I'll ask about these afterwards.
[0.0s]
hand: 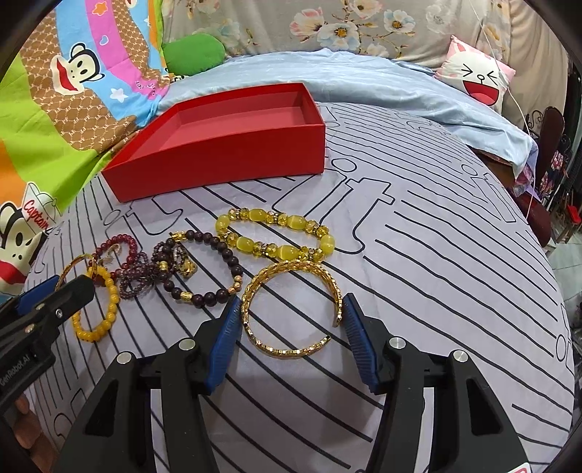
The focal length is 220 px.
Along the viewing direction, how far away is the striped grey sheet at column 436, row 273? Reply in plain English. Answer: It's roughly 0.133 m from the lens.
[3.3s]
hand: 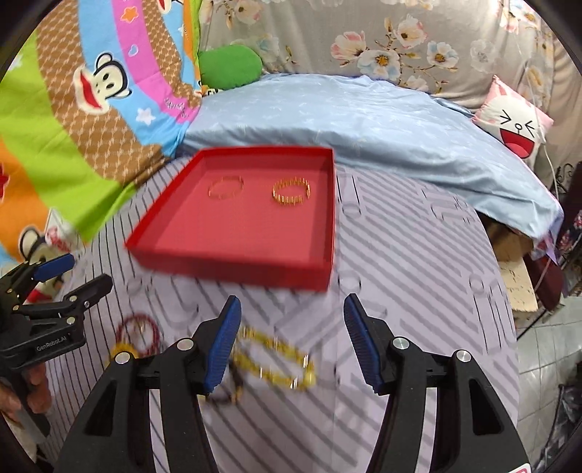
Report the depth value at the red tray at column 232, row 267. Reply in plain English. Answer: About 0.210 m from the camera.
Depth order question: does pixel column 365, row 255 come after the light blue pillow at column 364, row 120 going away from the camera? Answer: no
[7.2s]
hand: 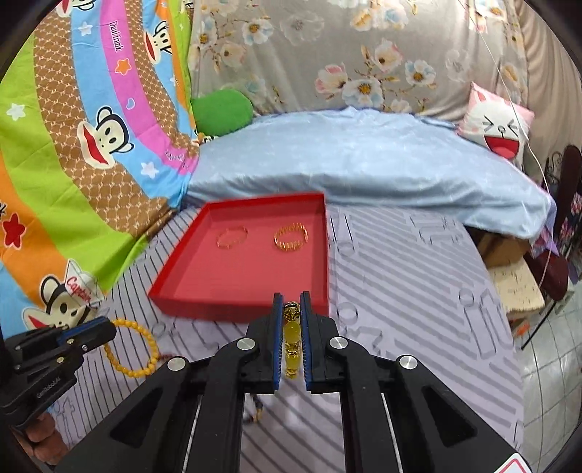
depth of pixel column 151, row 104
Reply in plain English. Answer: About 0.571 m.
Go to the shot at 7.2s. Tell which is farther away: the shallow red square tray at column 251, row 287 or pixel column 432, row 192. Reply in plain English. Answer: Probably pixel column 432, row 192.
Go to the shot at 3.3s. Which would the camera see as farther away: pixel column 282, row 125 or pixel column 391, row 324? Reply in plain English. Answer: That's pixel column 282, row 125.
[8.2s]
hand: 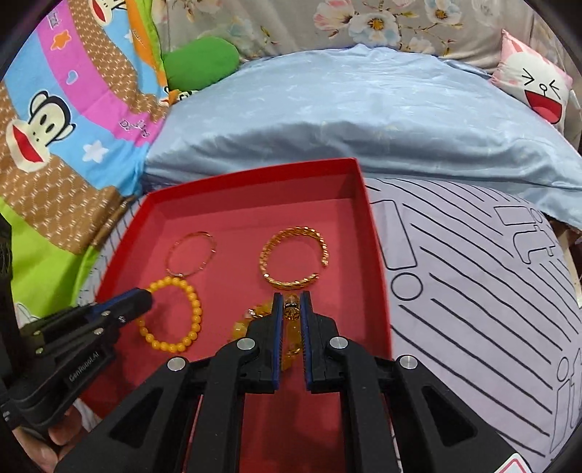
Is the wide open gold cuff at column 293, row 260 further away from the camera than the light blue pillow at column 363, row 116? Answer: no
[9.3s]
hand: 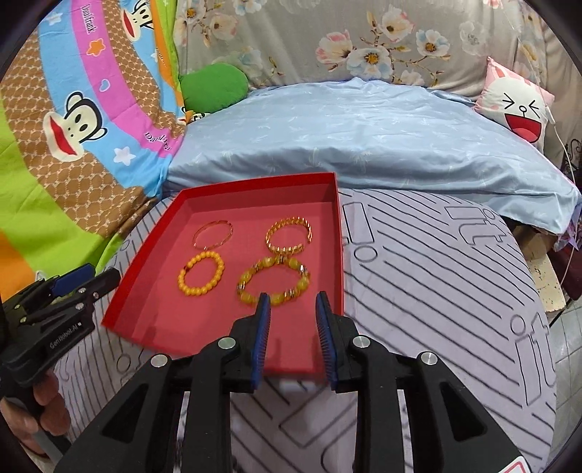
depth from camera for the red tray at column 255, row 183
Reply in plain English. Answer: The camera is 0.309 m from the red tray at column 255, row 183.
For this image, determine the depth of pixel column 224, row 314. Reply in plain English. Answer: Depth: 0.218 m.
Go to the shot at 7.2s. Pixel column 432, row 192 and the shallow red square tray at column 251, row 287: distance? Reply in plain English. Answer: I get 0.464 m.
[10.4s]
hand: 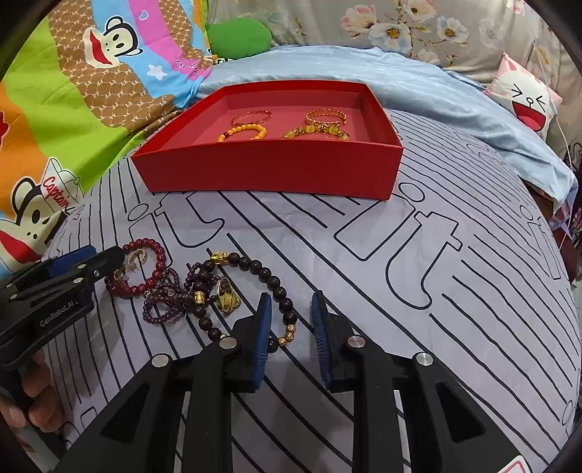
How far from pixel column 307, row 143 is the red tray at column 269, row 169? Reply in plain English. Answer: About 0.039 m.
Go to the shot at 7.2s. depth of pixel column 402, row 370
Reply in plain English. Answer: Roughly 0.062 m.
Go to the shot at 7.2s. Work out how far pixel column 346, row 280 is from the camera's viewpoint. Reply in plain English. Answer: The camera is 0.305 m from pixel column 346, row 280.
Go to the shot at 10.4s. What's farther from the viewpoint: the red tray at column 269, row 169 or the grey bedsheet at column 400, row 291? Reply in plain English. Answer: Probably the red tray.
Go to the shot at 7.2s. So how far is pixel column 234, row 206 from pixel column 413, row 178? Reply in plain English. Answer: Straight line: 0.411 m.
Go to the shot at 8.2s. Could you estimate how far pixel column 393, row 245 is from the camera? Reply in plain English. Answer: Its depth is about 0.180 m.
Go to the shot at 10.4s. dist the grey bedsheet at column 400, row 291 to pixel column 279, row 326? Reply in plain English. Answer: The distance is about 0.077 m.
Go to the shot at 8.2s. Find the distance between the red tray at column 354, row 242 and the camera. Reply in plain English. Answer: Around 0.189 m.
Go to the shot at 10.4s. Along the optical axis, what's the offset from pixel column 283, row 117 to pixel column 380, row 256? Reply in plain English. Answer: Just about -0.152 m.
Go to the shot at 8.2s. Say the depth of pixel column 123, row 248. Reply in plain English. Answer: Maybe 0.192 m.
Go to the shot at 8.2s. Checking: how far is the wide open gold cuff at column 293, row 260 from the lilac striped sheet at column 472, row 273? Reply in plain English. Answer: My estimate is 0.160 m.
